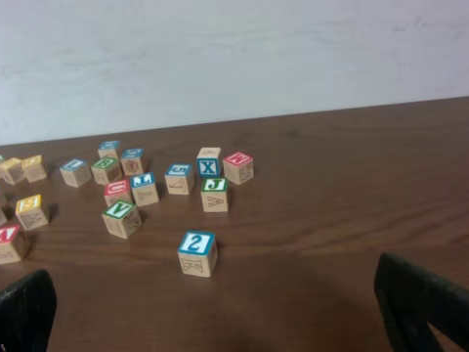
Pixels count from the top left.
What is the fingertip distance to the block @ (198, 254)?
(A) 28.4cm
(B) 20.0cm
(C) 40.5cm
B
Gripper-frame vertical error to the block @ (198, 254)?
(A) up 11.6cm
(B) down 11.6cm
B
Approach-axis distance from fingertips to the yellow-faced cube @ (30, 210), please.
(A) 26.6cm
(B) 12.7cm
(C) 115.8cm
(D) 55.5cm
A
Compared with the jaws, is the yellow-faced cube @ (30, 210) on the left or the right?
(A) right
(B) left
B
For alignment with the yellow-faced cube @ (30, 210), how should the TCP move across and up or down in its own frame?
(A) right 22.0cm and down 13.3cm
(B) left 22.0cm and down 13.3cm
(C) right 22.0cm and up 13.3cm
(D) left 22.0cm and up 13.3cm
B
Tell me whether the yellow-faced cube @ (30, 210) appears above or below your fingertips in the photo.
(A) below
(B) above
B
